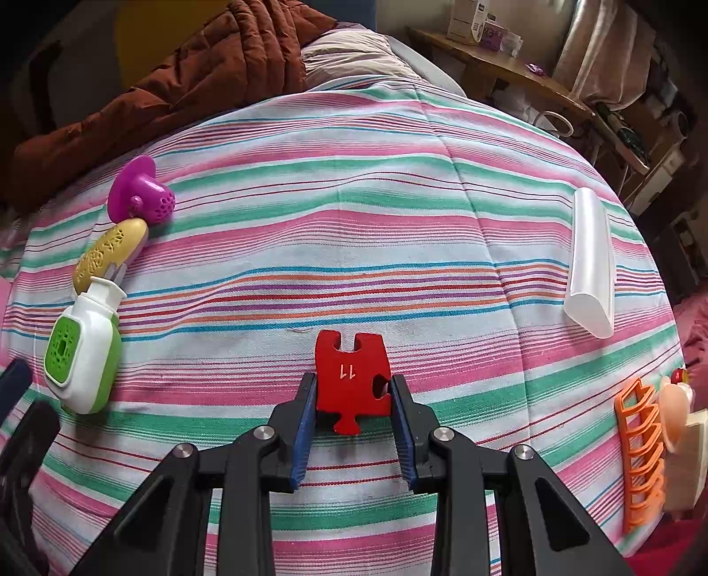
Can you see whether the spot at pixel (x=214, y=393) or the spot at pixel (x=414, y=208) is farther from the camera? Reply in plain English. The spot at pixel (x=414, y=208) is the farther one.
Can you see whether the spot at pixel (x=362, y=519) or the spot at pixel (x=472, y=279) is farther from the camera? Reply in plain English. The spot at pixel (x=472, y=279) is the farther one.
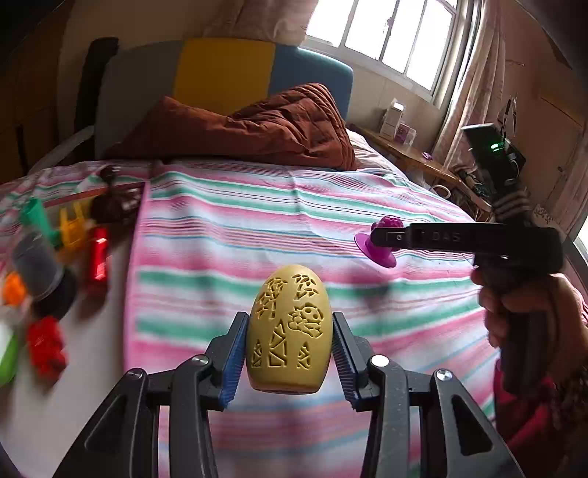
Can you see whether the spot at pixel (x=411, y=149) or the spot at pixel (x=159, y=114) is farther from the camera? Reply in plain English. The spot at pixel (x=411, y=149) is the farther one.
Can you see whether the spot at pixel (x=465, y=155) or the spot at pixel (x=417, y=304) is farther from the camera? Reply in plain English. The spot at pixel (x=465, y=155) is the farther one.
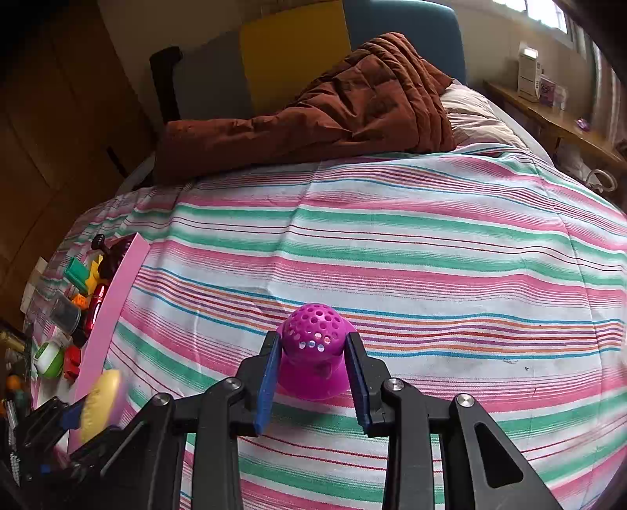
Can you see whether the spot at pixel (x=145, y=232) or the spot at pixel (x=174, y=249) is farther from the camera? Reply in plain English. The spot at pixel (x=145, y=232) is the farther one.
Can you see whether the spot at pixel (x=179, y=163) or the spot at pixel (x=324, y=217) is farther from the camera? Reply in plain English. The spot at pixel (x=179, y=163) is the farther one.
